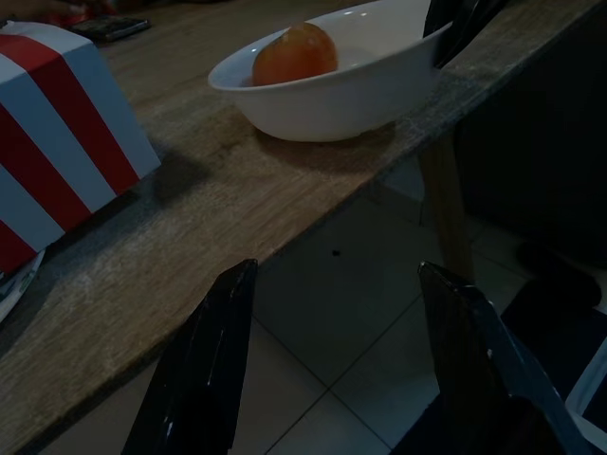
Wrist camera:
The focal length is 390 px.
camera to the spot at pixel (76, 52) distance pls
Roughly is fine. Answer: 18 centimeters
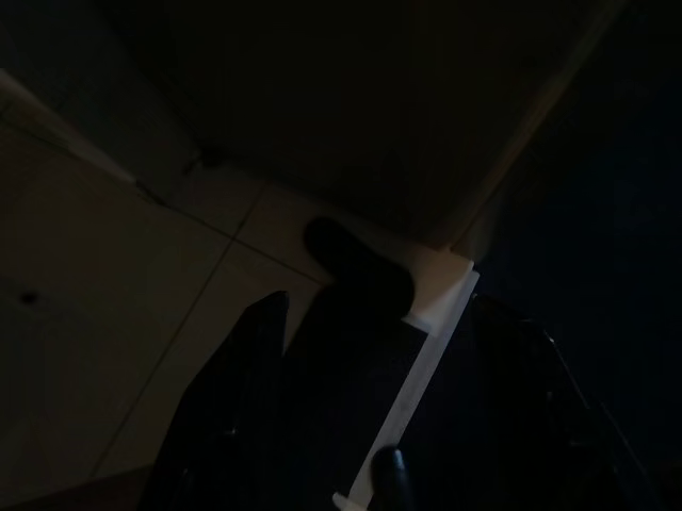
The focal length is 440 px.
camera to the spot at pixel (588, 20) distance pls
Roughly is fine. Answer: 24 centimeters
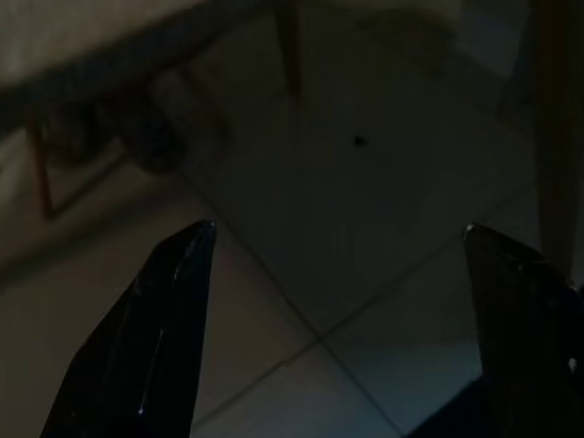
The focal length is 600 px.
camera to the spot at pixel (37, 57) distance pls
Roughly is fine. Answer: 15 centimeters
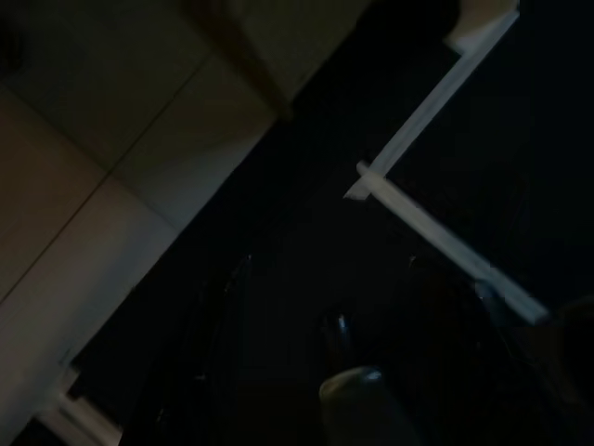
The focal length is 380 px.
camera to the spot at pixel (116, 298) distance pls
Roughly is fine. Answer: 67 centimeters
